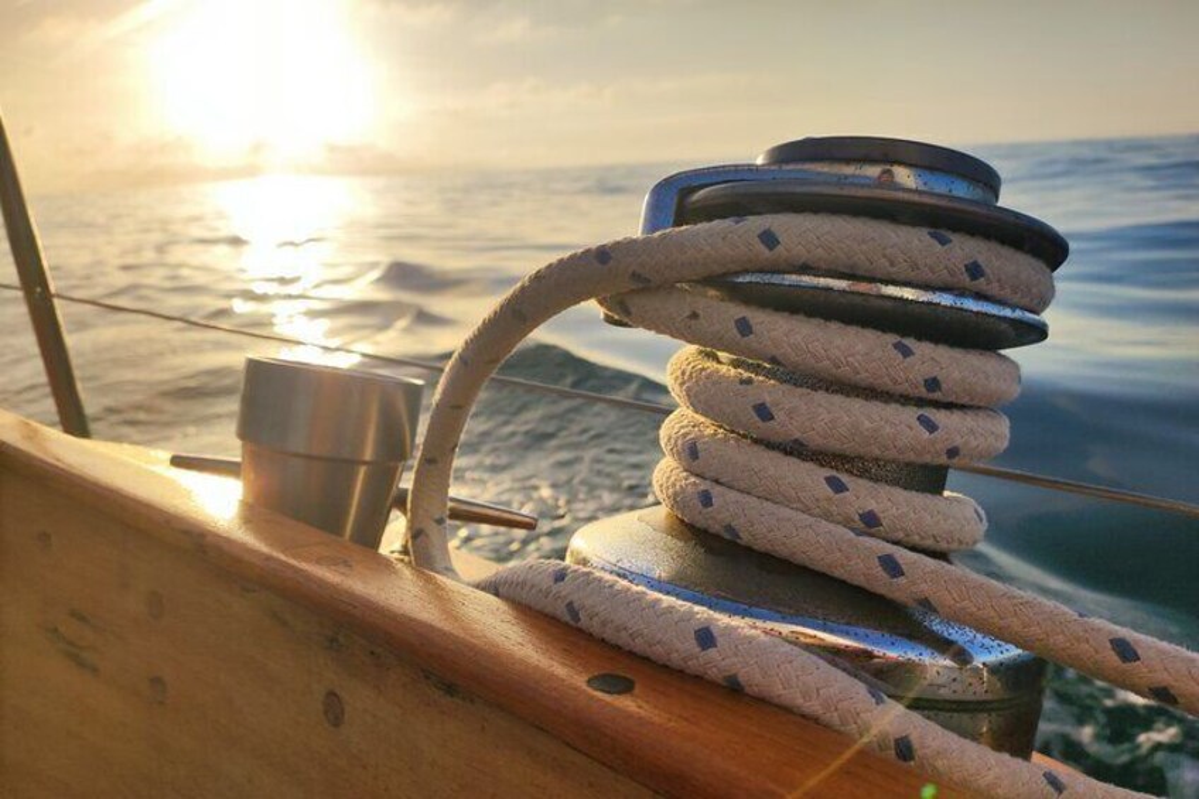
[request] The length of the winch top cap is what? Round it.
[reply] I'd guess 7 centimetres.
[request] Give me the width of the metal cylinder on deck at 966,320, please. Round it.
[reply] Maybe 15 centimetres.
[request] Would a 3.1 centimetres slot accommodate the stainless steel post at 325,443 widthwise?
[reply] No.
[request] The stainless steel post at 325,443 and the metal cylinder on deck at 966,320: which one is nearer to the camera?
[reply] It looks like the metal cylinder on deck is nearer.
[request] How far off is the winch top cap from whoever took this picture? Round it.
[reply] Close to 46 centimetres.
